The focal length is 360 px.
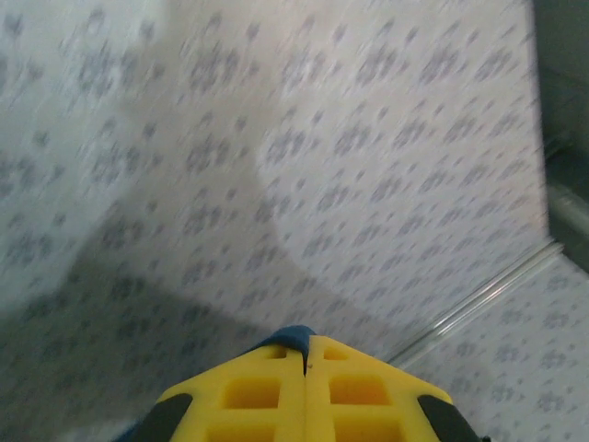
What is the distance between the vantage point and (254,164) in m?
0.404

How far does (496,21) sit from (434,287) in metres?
0.539

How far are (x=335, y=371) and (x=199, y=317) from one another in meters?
0.502

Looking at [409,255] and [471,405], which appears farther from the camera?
[471,405]

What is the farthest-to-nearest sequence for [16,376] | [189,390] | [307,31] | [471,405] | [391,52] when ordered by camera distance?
1. [471,405]
2. [16,376]
3. [391,52]
4. [307,31]
5. [189,390]

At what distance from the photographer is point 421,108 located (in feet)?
1.470

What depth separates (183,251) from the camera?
0.444m

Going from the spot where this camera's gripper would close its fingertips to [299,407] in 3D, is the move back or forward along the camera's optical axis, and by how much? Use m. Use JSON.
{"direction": "back", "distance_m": 0.034}

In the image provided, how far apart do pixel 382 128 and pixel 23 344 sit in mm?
513

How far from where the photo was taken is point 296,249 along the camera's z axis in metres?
0.525

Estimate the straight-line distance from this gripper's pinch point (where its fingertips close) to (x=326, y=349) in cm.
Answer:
1.3

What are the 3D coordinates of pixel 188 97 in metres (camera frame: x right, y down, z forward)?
(-0.101, -0.114, 0.329)

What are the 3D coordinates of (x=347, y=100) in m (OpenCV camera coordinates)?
(0.053, -0.133, 0.398)

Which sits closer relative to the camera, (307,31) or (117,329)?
(307,31)

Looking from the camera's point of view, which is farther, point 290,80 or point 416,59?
point 416,59

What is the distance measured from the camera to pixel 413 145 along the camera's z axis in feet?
1.585

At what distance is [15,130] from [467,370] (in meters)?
0.941

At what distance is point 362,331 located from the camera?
2.573ft

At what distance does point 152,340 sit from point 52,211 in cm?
25.9

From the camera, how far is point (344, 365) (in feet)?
0.242

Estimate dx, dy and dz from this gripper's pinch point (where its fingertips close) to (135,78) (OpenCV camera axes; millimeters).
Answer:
(-139, -155, 209)

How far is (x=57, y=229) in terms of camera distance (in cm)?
35.9

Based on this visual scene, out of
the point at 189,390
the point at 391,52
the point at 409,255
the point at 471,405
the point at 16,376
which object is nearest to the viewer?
the point at 189,390

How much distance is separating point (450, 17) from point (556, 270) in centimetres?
72.3

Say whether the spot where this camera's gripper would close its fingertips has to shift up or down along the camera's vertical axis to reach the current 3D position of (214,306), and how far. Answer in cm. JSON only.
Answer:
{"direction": "down", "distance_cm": 9.0}

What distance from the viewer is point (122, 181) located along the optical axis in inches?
13.99

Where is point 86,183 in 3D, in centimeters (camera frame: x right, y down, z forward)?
(-20.3, -3.6, 34.1)
